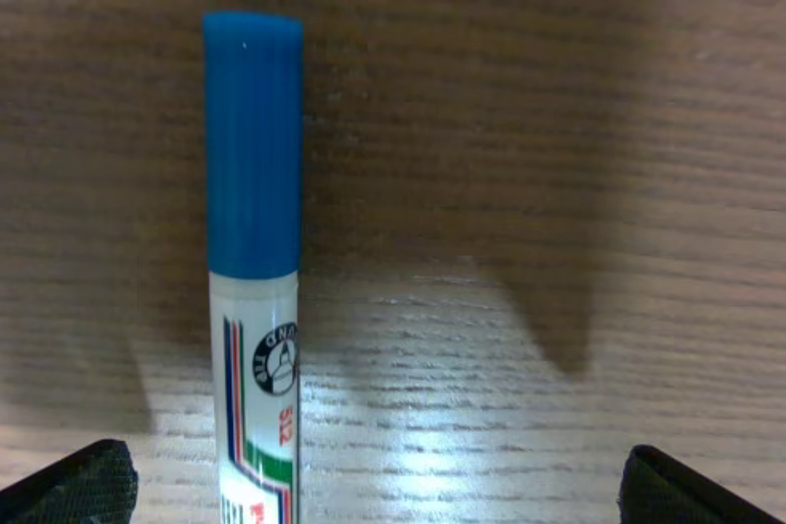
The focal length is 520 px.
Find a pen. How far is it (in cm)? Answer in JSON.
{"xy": [251, 40], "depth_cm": 7.3}
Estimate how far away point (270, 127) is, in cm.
7.7
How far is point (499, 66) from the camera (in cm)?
9.0
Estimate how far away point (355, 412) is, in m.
0.111
